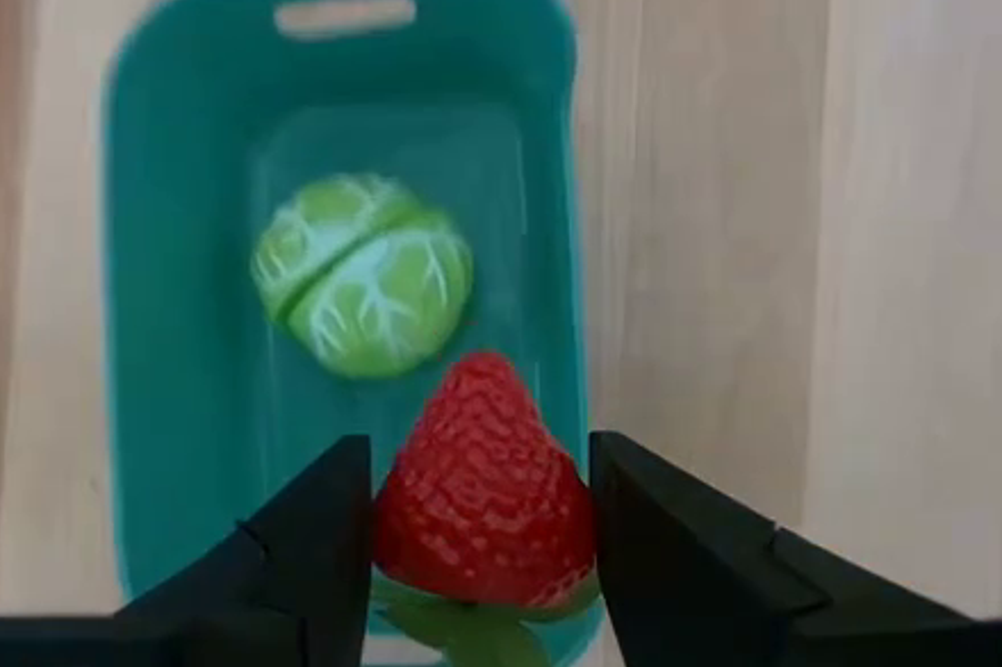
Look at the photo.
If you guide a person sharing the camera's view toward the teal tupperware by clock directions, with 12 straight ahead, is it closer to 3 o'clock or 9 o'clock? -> 9 o'clock
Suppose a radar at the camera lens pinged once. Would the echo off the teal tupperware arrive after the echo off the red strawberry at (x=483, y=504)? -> yes
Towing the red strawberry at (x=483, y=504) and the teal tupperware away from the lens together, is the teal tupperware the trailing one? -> no
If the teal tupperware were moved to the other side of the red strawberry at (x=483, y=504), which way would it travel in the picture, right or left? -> right
